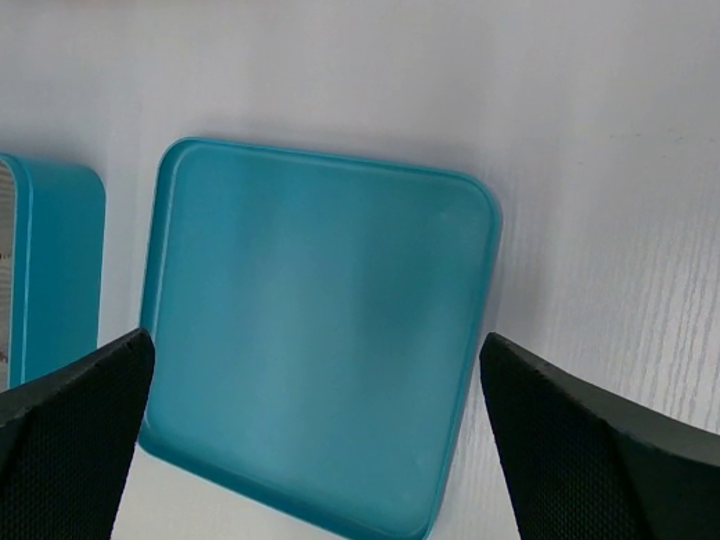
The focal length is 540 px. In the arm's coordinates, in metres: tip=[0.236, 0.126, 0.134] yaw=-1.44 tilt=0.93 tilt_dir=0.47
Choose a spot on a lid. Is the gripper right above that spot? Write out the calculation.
Lid: pixel (317, 284)
Going straight down, the gripper lands at: (421, 311)
Error right in the picture ≈ -0.054 m
Error up in the picture ≈ 0.012 m
Picture right, in the arm's axes = (cos(yaw), sin(yaw)) = (cos(-1.44), sin(-1.44)) = (0.130, -0.991)
Picture up, in the arm's axes = (-sin(yaw), cos(yaw)) = (0.991, 0.130)
Move = error right × picture right + error up × picture up = -0.054 × (0.130, -0.991) + 0.012 × (0.991, 0.130) = (0.005, 0.055) m
New position = tip + move = (0.236, 0.126) + (0.005, 0.055) = (0.241, 0.181) m
Length of the move = √(0.005² + 0.055²) = 0.055 m
Lined up (within 0.02 m)? 0.055 ≥ 0.02, so no
